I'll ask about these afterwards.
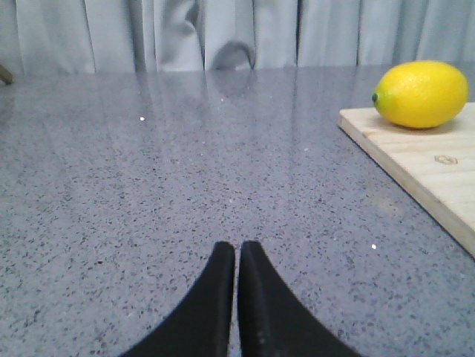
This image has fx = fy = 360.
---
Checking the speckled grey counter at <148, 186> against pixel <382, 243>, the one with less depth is pixel <382, 243>.
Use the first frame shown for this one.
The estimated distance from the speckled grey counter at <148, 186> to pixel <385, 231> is 18.4cm.
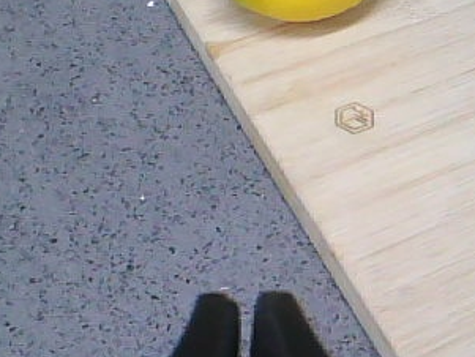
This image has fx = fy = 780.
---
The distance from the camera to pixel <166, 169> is 33.0cm.
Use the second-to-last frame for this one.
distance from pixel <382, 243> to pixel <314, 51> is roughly 54.0cm
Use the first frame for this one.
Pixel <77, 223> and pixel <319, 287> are 16.9cm apart.
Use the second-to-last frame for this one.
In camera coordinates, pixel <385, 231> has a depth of 24.4cm.
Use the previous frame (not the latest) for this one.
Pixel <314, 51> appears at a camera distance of 70.1cm.
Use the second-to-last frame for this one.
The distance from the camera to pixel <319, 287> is 20.1cm.
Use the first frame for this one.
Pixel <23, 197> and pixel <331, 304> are 24.4cm apart.
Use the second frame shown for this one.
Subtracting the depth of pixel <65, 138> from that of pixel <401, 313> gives -7.1cm.
